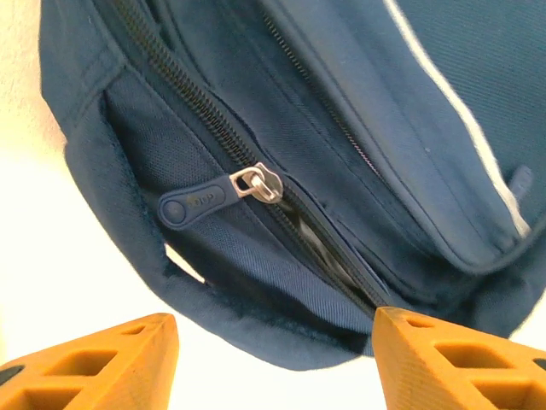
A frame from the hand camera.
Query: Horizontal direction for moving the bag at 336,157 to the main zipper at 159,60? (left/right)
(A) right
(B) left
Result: B
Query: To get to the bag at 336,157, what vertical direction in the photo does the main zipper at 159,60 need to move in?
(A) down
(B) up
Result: A
